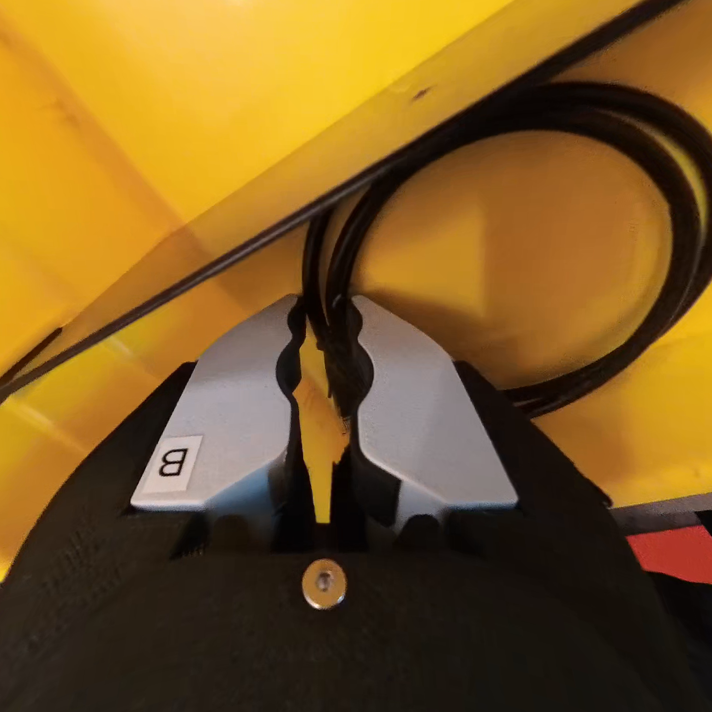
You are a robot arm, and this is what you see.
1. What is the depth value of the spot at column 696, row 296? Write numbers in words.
Five inches.
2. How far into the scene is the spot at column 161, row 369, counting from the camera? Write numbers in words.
Four inches.
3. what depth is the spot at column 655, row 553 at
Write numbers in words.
Sixty-three inches.
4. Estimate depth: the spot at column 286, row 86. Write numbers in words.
Four inches.
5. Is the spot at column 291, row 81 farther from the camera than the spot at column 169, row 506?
Yes.
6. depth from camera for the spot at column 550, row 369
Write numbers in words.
Six inches.
